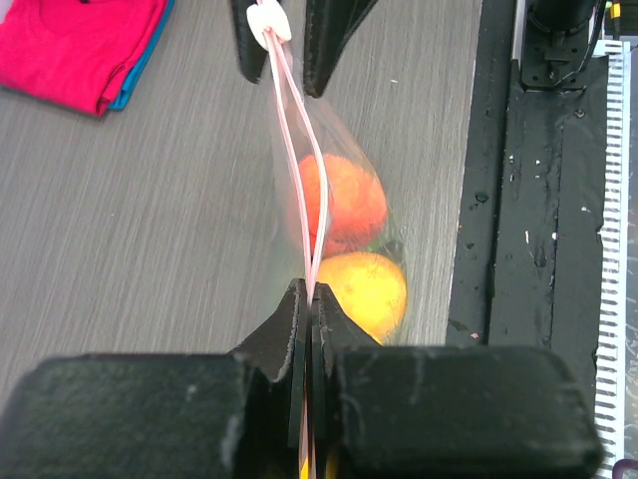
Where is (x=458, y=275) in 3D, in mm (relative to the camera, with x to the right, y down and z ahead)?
(152, 38, 430)

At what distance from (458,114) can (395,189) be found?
120 millimetres

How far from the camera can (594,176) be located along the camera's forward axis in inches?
16.57

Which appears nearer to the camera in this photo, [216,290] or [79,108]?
[216,290]

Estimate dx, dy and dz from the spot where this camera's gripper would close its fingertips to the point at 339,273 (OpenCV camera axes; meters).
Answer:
(0.014, -0.001, 0.066)

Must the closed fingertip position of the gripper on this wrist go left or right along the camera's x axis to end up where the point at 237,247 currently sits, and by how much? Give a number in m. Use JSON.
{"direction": "left", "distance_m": 0.096}

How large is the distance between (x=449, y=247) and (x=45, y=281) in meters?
0.508

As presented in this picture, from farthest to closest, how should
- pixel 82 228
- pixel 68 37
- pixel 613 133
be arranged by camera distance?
pixel 68 37 > pixel 82 228 > pixel 613 133

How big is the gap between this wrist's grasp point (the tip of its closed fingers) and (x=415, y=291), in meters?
0.298

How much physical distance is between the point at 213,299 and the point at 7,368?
28.1 centimetres

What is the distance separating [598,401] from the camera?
37.0 cm

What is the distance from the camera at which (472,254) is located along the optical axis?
43.3 centimetres

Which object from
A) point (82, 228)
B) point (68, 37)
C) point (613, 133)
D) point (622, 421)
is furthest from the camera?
point (68, 37)

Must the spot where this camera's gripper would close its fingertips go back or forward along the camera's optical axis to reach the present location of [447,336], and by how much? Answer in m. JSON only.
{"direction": "forward", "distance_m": 0.266}

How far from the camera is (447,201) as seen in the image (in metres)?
0.443

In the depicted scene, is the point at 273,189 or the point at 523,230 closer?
the point at 523,230

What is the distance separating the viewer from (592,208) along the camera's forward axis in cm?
41.3

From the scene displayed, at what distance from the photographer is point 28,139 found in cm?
56.7

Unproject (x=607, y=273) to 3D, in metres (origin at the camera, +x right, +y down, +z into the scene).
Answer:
(0.294, 0.033, 0.396)

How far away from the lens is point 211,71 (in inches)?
21.37

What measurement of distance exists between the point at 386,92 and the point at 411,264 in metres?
0.221

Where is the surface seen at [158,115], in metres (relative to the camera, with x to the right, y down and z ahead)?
(-0.225, -0.175, 0.540)

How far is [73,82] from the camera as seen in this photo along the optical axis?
1.753ft

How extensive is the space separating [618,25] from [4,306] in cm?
84.3

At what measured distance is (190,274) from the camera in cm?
47.4

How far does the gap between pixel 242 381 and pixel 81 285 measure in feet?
1.810
